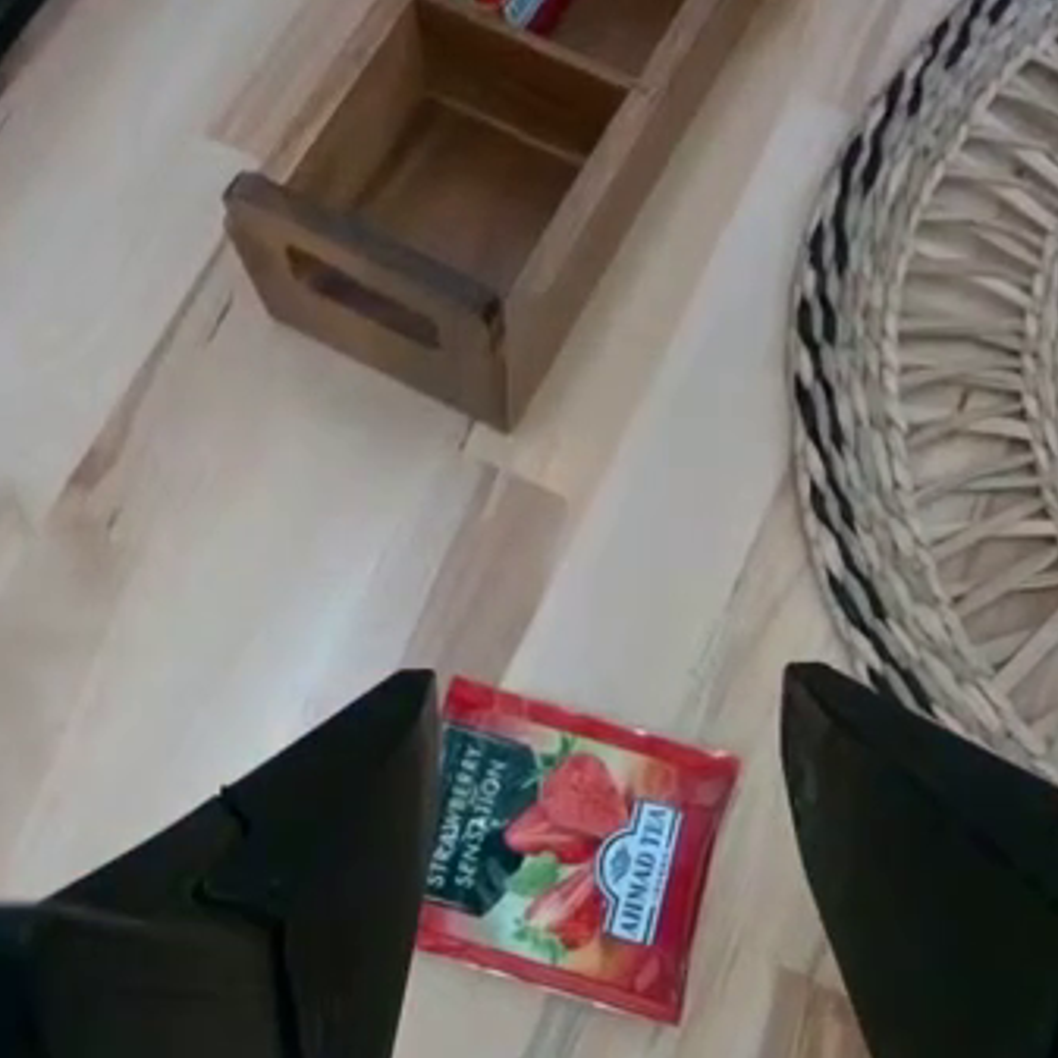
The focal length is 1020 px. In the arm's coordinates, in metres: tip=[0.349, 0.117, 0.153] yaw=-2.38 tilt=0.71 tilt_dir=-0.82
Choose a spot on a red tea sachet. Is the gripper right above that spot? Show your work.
Red tea sachet: at (579, 886)
Where the gripper would land: (564, 836)
Offset right in the image ≈ 0.003 m
Offset up in the image ≈ -0.011 m
Image right, in the arm's axes = (cos(yaw), sin(yaw)) = (cos(-2.38), sin(-2.38)) = (-0.724, -0.690)
Image up, in the arm's axes = (-sin(yaw), cos(yaw)) = (0.690, -0.724)
Move = offset right × image right + offset up × image up = 0.003 × (-0.724, -0.690) + (-0.011) × (0.690, -0.724) = (-0.010, 0.006) m
Goal = tip + move = (0.349, 0.117) + (-0.010, 0.006) = (0.339, 0.123) m
Length of the move = √((-0.010)² + 0.006²) = 0.012 m
Lined up (within 0.02 m)? 0.012 < 0.02, so yes
